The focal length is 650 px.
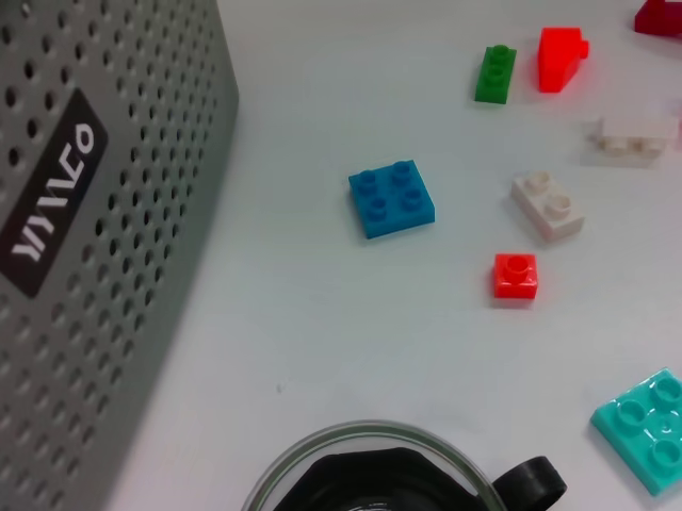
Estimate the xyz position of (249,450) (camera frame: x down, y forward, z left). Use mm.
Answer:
(70, 240, 31)

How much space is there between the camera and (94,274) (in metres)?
0.201

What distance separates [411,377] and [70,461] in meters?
0.122

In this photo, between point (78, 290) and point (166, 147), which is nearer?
point (78, 290)

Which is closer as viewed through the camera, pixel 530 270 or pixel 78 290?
pixel 78 290

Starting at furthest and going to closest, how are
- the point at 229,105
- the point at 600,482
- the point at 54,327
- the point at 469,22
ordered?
the point at 469,22
the point at 229,105
the point at 600,482
the point at 54,327

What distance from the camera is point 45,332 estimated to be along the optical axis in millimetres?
180

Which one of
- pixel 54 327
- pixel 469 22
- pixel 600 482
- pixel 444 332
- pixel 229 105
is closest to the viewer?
pixel 54 327

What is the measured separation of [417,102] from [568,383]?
0.165 meters

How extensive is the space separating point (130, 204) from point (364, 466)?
11.5 centimetres

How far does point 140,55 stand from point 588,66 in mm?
229

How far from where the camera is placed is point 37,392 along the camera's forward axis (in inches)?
7.09

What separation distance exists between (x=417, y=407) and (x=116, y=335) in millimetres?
110

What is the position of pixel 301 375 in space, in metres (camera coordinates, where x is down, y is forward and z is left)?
(0.045, 0.255, 0.013)

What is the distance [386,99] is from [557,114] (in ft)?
0.280

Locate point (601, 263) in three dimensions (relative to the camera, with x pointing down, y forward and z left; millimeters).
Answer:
(1, 269, -110)

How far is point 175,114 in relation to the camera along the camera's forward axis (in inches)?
9.82

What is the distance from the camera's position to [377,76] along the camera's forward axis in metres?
0.351

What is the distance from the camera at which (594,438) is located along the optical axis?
22.9cm

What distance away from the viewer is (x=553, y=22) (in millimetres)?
359

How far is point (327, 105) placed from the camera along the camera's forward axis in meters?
0.342

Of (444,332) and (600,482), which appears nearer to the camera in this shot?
(600,482)

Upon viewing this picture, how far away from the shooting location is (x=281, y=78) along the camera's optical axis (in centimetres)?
35.9
